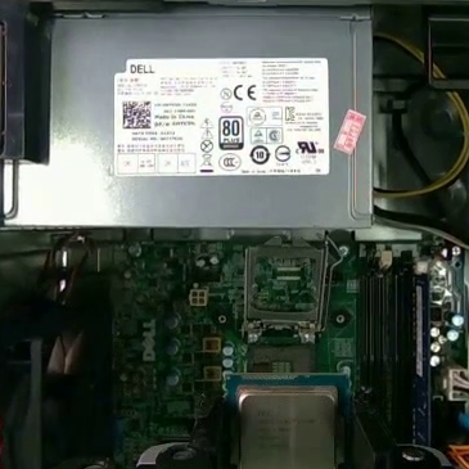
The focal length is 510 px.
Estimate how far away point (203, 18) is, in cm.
18.3
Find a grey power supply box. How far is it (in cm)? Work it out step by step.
Pixel: (199, 117)
Endpoints: (189, 226), (190, 6)
Size in pixels = √((190 - 189)² + (226 - 6)²) = 220 px
True size ≈ 7.9 cm
Depth = focal length × true size / size in pixels = 510 × 7.9 / 220 = 18.3 cm
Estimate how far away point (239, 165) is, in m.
0.18
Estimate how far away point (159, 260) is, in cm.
32.4
